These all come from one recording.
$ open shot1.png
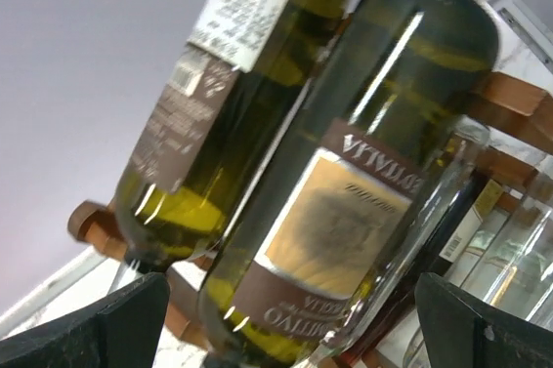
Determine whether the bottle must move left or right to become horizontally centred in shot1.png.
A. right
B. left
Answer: B. left
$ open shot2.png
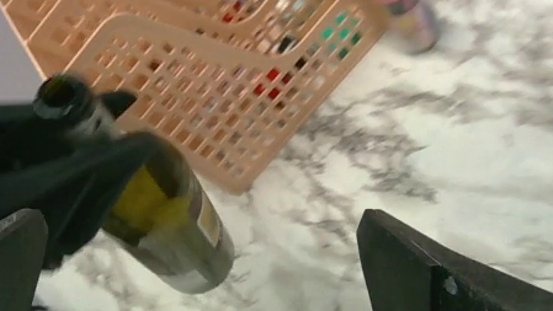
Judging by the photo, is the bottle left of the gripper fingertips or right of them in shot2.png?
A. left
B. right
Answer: A. left
